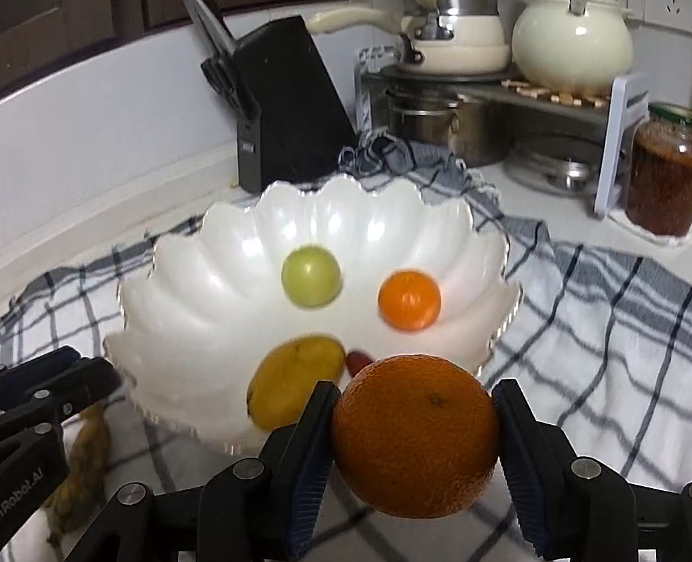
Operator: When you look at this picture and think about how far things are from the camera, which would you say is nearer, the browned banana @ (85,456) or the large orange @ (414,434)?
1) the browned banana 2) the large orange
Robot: 2
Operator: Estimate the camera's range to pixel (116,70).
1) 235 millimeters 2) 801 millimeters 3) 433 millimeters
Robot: 3
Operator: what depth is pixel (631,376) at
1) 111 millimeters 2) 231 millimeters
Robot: 2
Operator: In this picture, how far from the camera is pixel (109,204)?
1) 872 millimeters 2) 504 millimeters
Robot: 2
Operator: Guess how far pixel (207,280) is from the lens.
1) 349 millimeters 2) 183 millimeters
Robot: 1
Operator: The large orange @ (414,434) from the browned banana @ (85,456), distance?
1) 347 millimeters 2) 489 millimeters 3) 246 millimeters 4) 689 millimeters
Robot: 3
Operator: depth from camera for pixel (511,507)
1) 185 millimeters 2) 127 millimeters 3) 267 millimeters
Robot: 1
